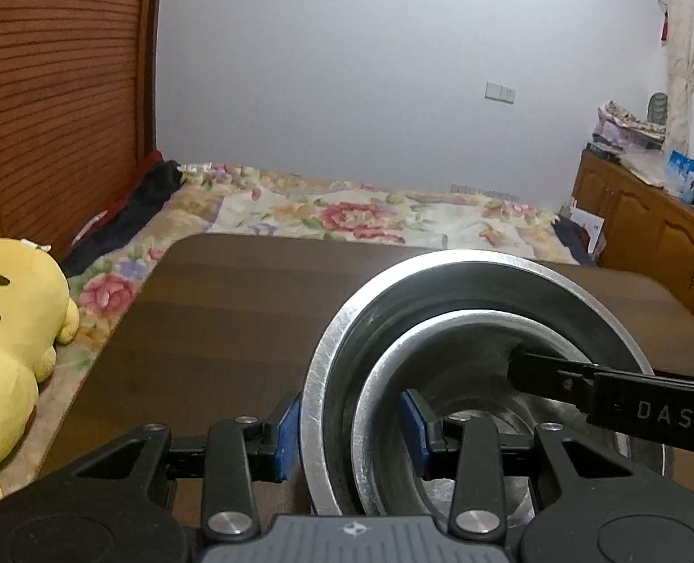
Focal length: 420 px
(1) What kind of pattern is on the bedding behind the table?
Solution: It has a floral pattern with large pink and red flowers and green leaves.
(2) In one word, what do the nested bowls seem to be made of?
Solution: Metal
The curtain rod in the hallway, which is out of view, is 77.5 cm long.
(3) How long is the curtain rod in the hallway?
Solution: 77.5 cm
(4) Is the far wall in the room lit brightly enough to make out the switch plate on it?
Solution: Yes, it's clearly visible
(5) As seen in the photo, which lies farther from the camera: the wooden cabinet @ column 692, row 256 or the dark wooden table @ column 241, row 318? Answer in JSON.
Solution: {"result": "wooden cabinet"}
